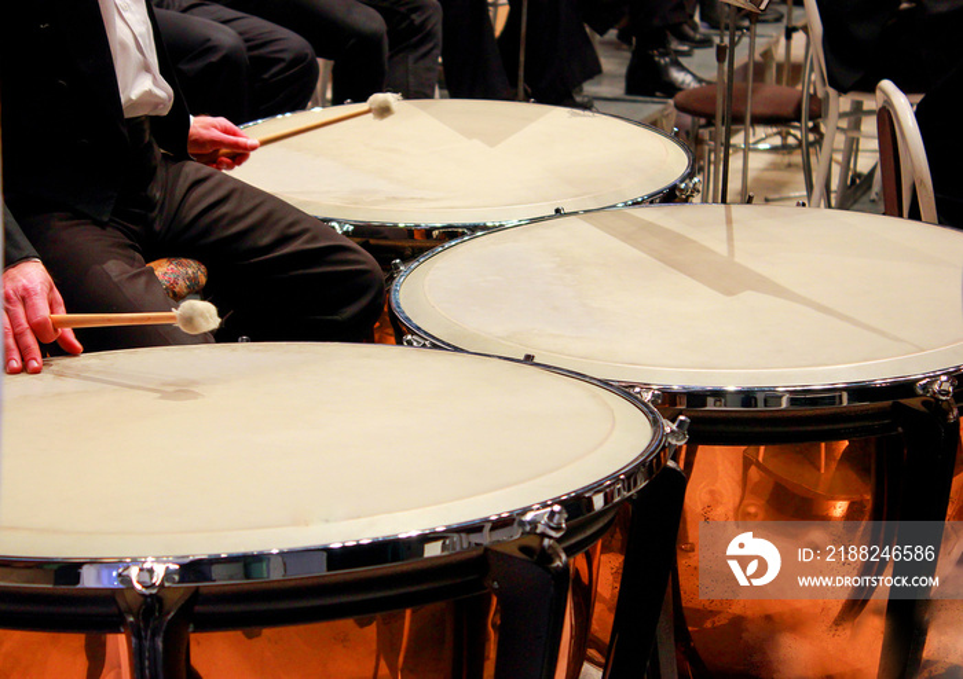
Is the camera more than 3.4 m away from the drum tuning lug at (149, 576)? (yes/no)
No
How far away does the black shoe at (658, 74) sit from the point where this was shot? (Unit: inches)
187 in
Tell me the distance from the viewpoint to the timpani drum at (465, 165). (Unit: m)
2.50 m
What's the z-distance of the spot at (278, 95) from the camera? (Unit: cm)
344 cm
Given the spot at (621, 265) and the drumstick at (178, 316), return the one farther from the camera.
The spot at (621, 265)
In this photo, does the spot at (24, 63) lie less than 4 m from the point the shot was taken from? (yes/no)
Yes
